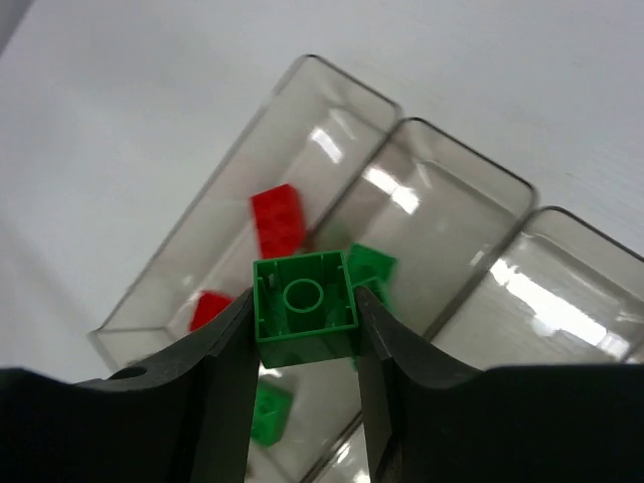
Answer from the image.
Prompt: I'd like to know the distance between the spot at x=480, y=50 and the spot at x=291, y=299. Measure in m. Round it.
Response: 0.22 metres

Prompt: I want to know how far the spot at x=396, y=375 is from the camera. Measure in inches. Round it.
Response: Close to 3 inches.

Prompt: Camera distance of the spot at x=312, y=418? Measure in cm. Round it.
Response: About 26 centimetres from the camera.

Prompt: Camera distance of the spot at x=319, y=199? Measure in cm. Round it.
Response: Roughly 28 centimetres from the viewpoint.

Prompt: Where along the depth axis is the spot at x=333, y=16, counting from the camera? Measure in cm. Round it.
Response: Close to 30 centimetres.

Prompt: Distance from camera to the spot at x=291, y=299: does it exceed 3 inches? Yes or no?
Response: Yes.

